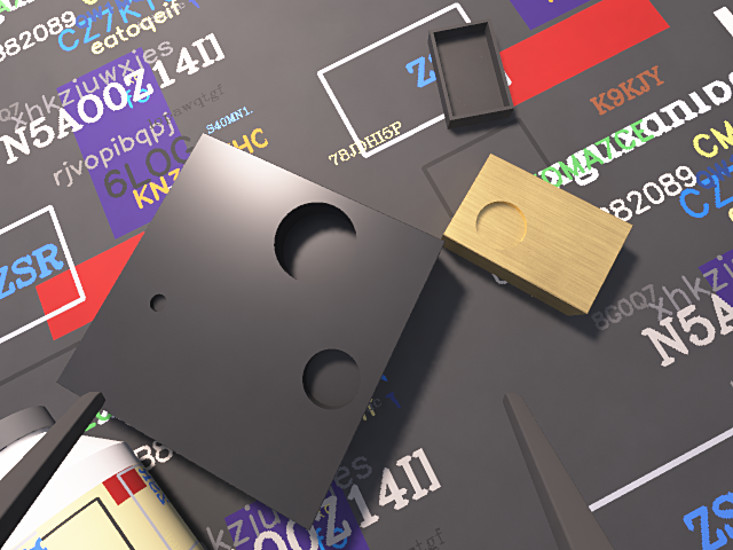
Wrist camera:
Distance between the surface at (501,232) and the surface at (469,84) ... 11 centimeters
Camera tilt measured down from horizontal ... 80 degrees
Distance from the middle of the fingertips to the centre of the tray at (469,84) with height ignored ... 20 centimeters
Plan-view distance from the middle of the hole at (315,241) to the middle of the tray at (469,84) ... 15 centimeters
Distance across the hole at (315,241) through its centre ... 5 centimeters
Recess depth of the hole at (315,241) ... 2 centimeters
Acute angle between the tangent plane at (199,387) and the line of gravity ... 90 degrees
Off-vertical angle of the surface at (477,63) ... 90 degrees
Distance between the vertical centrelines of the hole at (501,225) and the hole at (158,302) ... 20 centimeters
